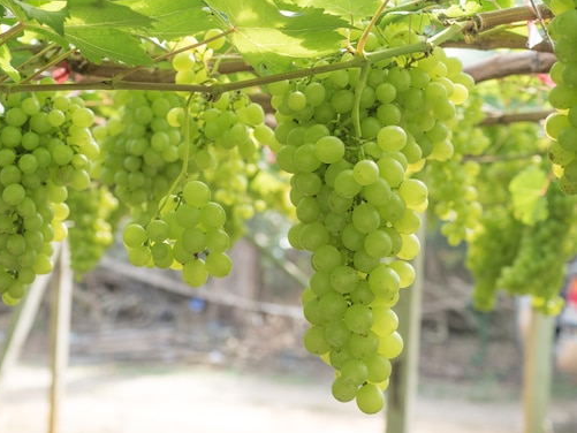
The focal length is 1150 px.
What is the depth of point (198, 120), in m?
1.132
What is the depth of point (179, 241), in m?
0.939
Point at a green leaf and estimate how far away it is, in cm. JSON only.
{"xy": [265, 30], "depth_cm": 93.7}
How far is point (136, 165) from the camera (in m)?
1.221
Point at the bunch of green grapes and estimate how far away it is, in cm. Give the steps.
Location: (364, 202)
Edges: (343, 399), (378, 63)
Size in pixels = √((378 - 343)² + (399 - 63)²) = 338 px
Real size ≈ 25.4 cm
Distance from the camera = focal length × real size / size in pixels = 1150 × 25.4 / 338 = 86.4 cm
